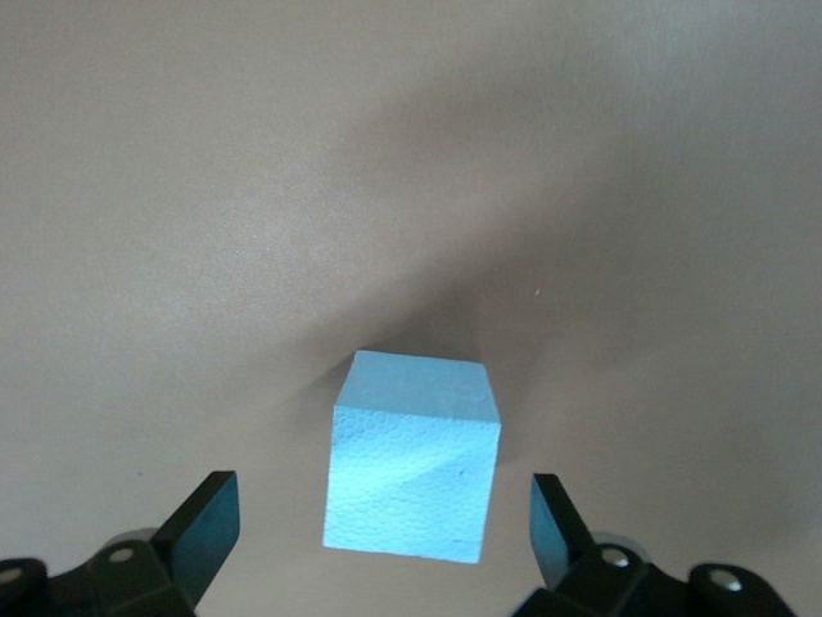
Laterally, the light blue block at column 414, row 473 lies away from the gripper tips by 1 centimeter to the right.
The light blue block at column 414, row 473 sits 18 centimeters from the camera.
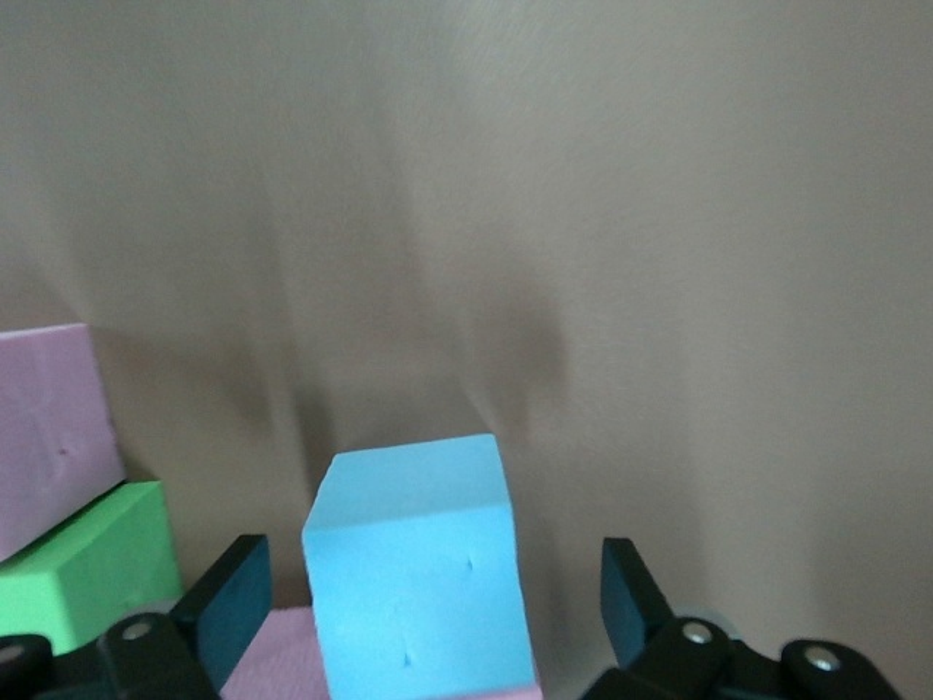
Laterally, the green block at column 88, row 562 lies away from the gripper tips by 10 centimeters to the left.
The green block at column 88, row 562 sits 17 centimeters from the camera.
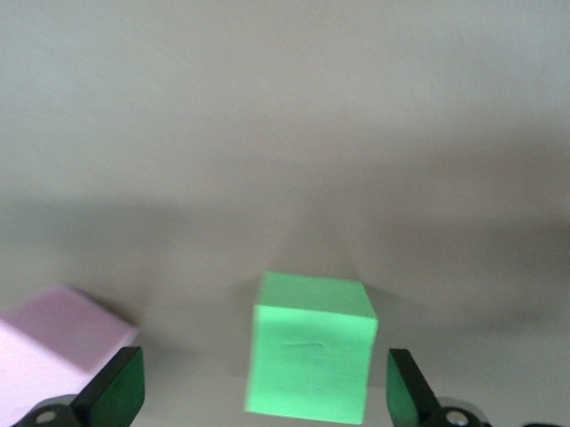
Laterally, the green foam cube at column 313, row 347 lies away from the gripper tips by 2 centimeters to the right.
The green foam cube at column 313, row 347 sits 21 centimeters from the camera.
